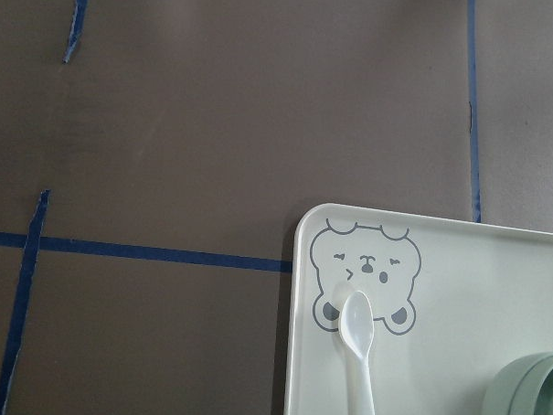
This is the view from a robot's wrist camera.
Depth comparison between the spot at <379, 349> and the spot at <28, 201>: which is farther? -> spot at <379, 349>
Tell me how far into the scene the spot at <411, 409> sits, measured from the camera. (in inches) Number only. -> 14.6
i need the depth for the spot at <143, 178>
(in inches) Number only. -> 13.4
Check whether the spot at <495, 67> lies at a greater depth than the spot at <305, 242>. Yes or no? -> Yes.
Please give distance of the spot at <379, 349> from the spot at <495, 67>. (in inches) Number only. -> 13.3
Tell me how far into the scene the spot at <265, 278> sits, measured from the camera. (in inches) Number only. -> 14.0
